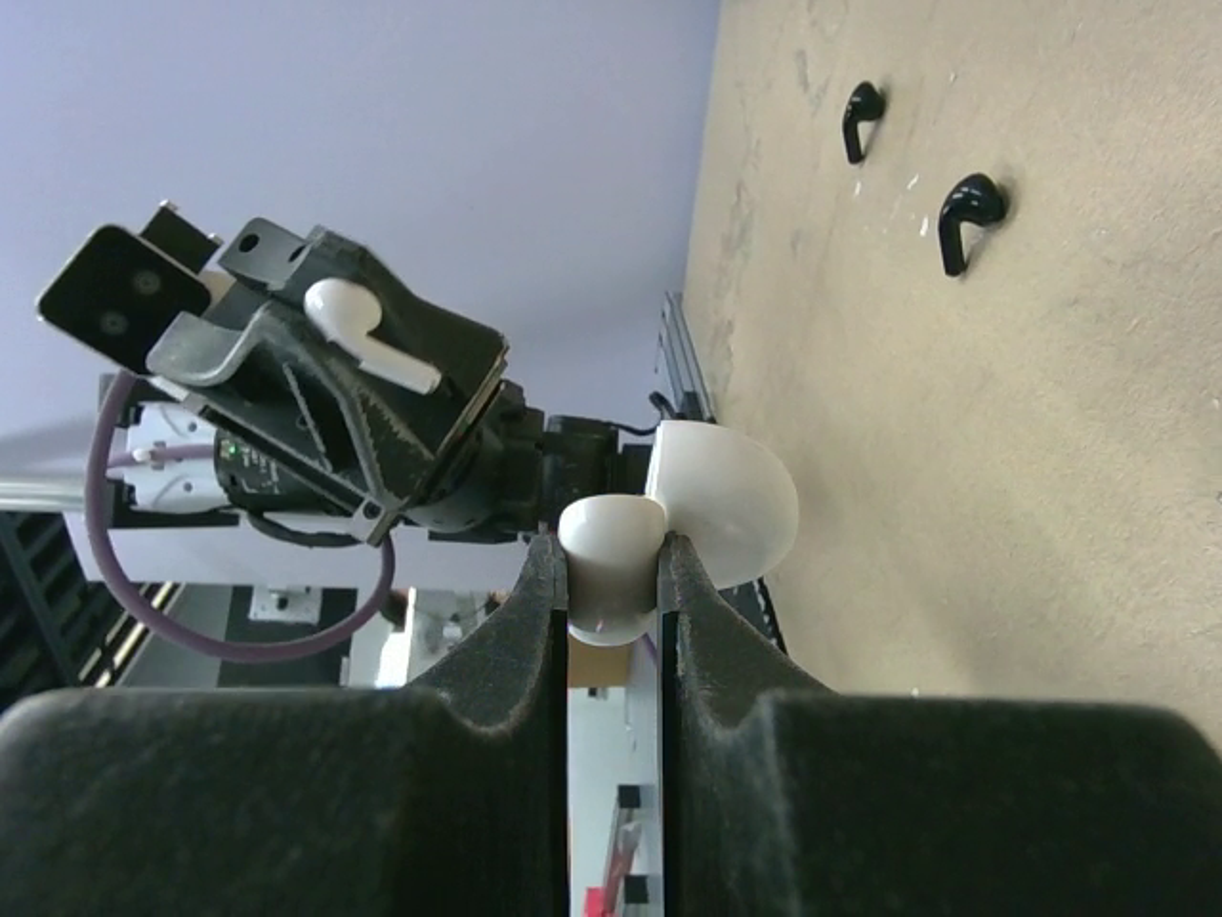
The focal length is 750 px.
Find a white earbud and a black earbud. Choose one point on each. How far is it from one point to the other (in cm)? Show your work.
White earbud: at (346, 310), depth ≈ 15.8 cm
Black earbud: at (974, 201), depth ≈ 21.6 cm
Gap across the image ≈ 16.7 cm
Depth gap = 21.6 - 15.8 = 5.8 cm
Straight-line distance = √(gap across the image² + depth gap²) = √(16.7² + 5.8²) = 17.7 cm
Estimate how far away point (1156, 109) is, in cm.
16.2
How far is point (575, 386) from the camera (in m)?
0.881
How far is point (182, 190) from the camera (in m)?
0.732
